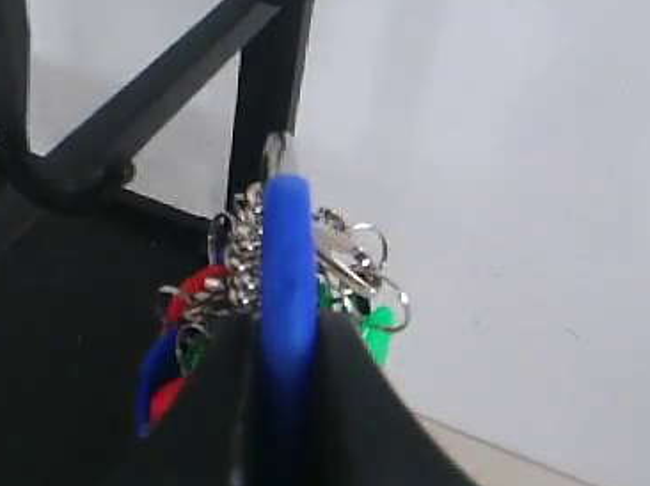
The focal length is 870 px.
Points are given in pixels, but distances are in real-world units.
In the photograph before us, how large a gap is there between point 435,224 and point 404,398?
143 millimetres

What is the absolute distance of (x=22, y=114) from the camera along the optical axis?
14.1cm

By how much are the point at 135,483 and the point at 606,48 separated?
0.34m

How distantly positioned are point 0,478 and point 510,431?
0.33 meters

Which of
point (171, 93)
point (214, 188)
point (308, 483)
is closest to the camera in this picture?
point (308, 483)

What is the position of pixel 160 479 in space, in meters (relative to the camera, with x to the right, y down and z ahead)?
(-0.014, 0.020, 0.079)

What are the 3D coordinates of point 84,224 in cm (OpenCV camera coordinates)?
(-10.7, -0.8, 38.6)

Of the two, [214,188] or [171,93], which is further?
[214,188]

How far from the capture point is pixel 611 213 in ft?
1.39

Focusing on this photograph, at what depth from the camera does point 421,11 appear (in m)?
0.39

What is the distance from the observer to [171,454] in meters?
0.08

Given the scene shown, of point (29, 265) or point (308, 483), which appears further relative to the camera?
point (29, 265)

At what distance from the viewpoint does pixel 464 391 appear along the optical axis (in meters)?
0.54

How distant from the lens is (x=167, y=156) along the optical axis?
501 millimetres

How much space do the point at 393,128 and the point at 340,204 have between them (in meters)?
0.06

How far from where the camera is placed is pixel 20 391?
318 mm

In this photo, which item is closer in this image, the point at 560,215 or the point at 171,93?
the point at 171,93

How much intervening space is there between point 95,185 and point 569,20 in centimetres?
26.7

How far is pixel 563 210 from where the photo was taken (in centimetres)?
43.2

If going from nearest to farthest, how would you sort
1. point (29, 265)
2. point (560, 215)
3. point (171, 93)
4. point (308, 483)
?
point (308, 483)
point (171, 93)
point (29, 265)
point (560, 215)

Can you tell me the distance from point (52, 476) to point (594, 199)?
26.9 cm

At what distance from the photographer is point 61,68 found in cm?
49.3

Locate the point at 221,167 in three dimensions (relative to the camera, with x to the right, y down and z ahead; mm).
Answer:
(-59, -42, 490)
